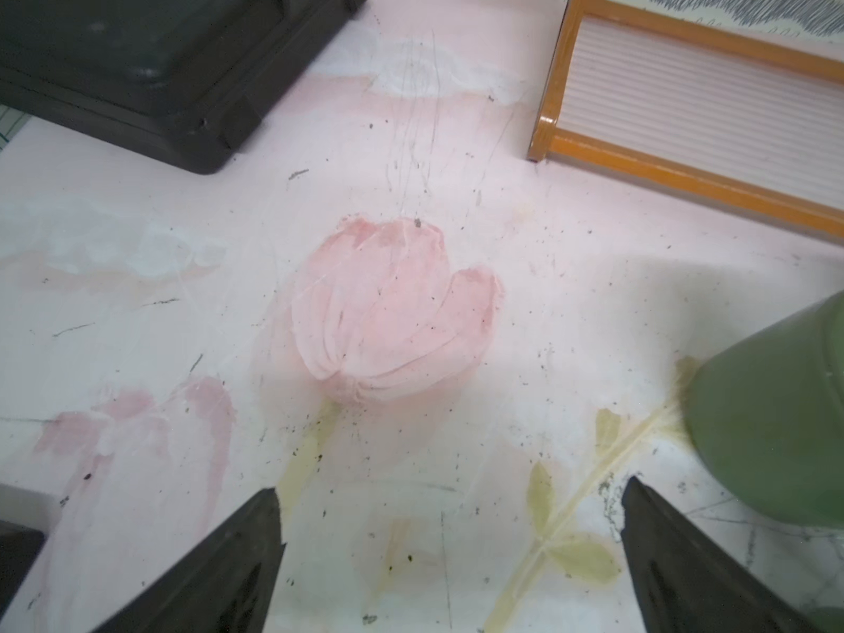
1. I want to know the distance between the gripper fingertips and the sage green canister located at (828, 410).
Around 4.9 inches, I'd say.
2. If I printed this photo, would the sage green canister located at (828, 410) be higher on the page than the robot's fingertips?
Yes.
